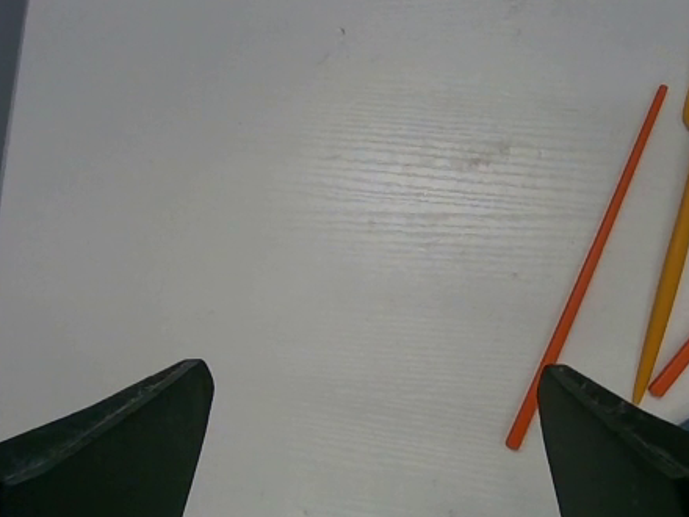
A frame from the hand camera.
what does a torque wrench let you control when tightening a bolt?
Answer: how much torque is applied
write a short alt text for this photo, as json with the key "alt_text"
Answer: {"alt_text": "two dark gripper fingers over a pale table with a few orange and yellow sticks at the right"}
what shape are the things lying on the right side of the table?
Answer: long, thin and straight
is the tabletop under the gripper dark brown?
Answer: no, it's white or light grey
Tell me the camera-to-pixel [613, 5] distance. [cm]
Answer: 30.0
